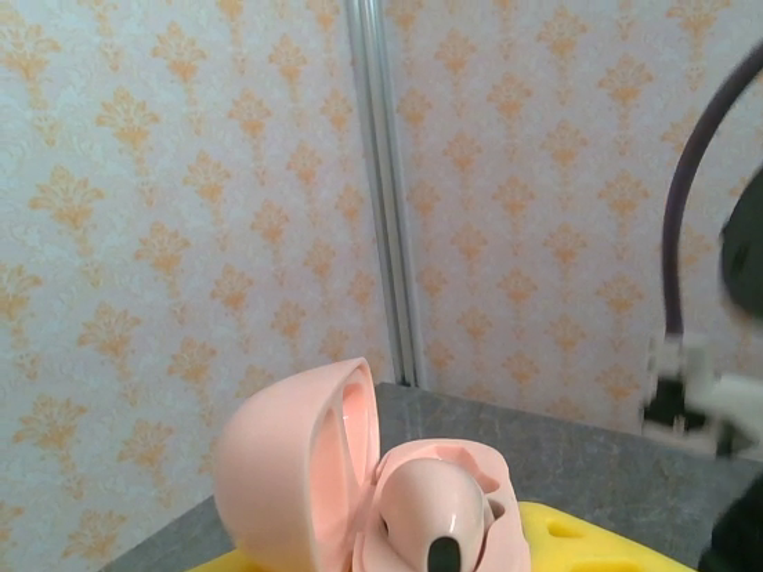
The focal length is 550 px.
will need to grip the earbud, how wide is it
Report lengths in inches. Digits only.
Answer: 0.5
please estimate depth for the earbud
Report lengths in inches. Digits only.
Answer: 2.3
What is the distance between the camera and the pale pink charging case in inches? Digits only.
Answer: 2.1
